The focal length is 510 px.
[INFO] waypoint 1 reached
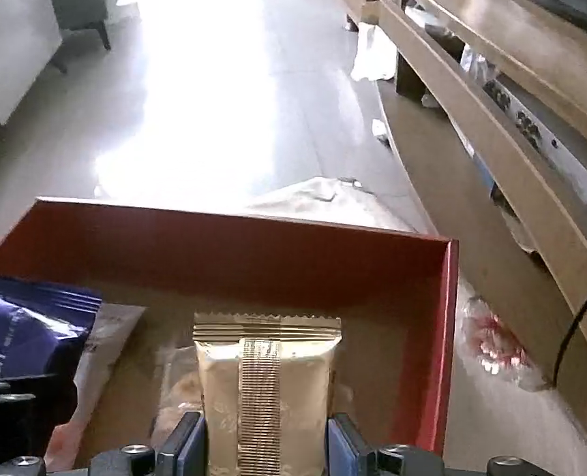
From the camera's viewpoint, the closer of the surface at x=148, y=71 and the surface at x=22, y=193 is the surface at x=22, y=193.
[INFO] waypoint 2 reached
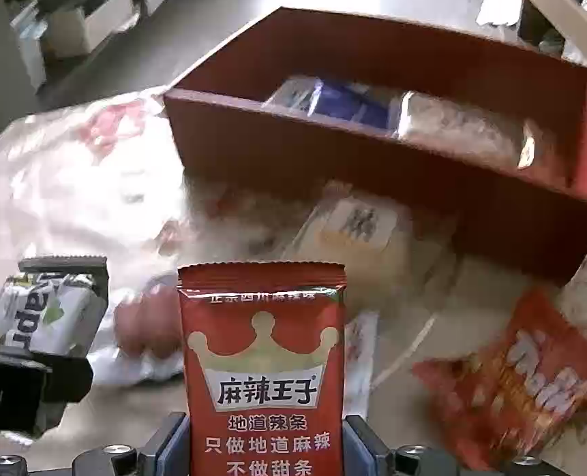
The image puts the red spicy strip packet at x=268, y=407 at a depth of 4.8in.
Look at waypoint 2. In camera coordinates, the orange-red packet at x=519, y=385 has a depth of 8.6in.
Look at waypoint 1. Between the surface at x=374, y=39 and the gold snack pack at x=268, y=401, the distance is 38.0in.
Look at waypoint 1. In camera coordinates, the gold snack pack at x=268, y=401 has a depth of 5.0in.
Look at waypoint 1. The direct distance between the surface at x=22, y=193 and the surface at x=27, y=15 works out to 21.8in.
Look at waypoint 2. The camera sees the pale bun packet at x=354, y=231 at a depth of 10.1in.
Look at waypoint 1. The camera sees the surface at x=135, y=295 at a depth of 12.9in.
